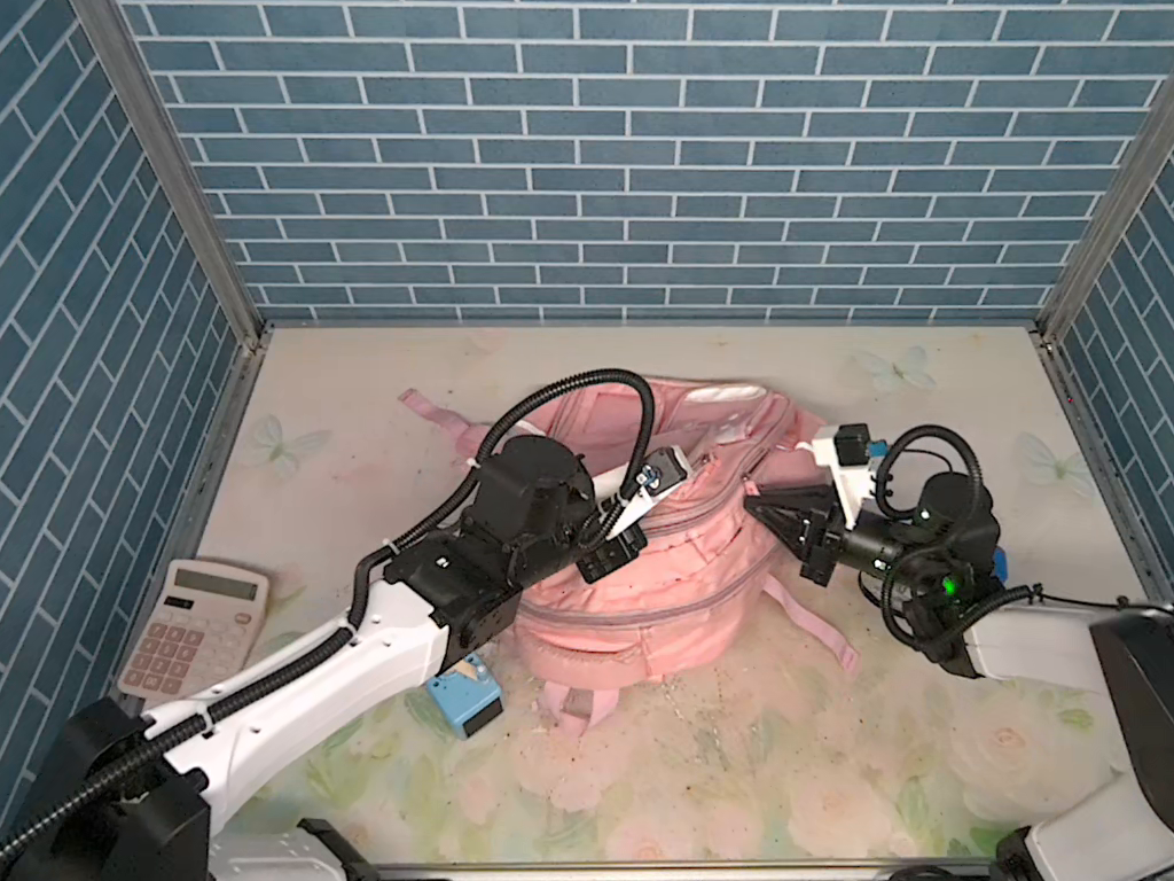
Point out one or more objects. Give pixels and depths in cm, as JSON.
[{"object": "white pink calculator", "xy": [202, 623], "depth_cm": 91.8}, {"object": "blue pencil sharpener with crank", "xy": [469, 695], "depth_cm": 82.6}]
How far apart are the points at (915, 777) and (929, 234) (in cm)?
69.2
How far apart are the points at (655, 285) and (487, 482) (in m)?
0.68
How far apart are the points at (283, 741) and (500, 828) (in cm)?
40.5
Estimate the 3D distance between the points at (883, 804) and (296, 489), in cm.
76.5
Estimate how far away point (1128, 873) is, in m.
0.57
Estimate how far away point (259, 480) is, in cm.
108.1
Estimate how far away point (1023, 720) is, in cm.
88.3
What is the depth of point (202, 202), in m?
1.09
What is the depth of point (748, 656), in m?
0.92
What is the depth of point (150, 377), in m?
1.01
